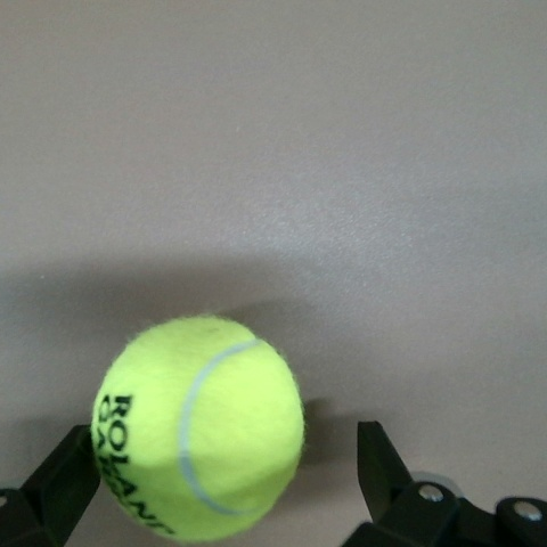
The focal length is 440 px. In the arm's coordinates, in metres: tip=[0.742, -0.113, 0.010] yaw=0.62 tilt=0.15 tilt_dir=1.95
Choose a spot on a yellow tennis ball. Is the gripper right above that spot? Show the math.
Yellow tennis ball: at (198, 429)
Going straight down, the gripper lands at: (228, 435)
Offset right in the picture ≈ -0.007 m
Offset up in the picture ≈ 0.018 m
Picture right, in the arm's axes = (cos(yaw), sin(yaw)) = (cos(0.62), sin(0.62)) = (0.814, 0.581)
Picture up, in the arm's axes = (-sin(yaw), cos(yaw)) = (-0.581, 0.814)
Move = offset right × picture right + offset up × picture up = -0.007 × (0.814, 0.581) + 0.018 × (-0.581, 0.814) = (-0.016, 0.011) m
Goal = tip + move = (0.742, -0.113) + (-0.016, 0.011) = (0.726, -0.102) m
Distance to move = √((-0.016)² + 0.011²) = 0.019 m
Lined up (within 0.02 m)? 0.019 < 0.02, so yes
